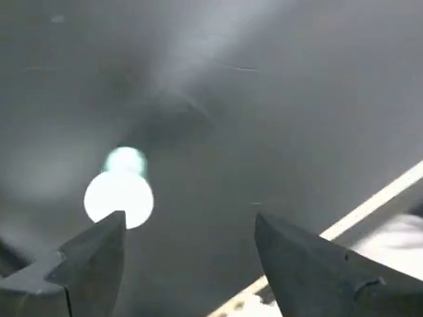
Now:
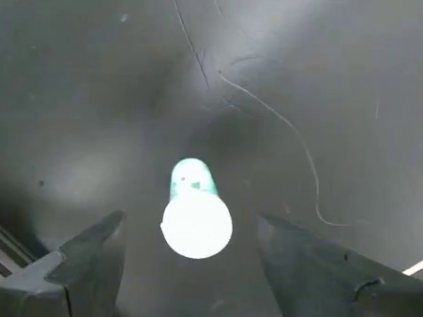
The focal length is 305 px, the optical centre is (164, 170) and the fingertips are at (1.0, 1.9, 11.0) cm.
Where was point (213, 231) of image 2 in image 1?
[134, 202]
